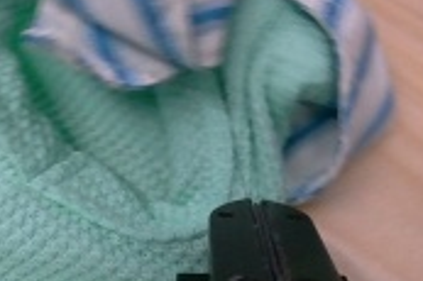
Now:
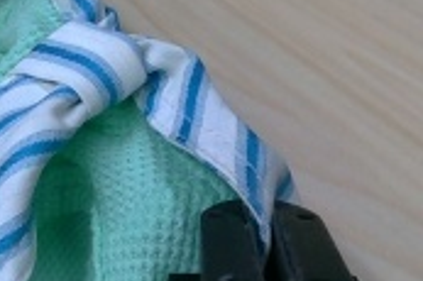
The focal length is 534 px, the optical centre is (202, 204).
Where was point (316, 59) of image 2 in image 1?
out of view
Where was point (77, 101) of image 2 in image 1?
out of view
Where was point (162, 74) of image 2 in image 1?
out of view
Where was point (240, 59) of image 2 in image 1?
out of view
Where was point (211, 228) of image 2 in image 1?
on the gripper
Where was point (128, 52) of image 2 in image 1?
out of view
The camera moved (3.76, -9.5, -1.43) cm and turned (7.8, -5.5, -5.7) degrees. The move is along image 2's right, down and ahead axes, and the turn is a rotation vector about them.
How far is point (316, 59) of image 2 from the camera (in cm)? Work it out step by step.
Same point in image 1: out of view, so can't triangulate
Depth ~ 24.6 cm
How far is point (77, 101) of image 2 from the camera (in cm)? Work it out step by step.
Same point in image 1: out of view, so can't triangulate
Depth ~ 9.4 cm
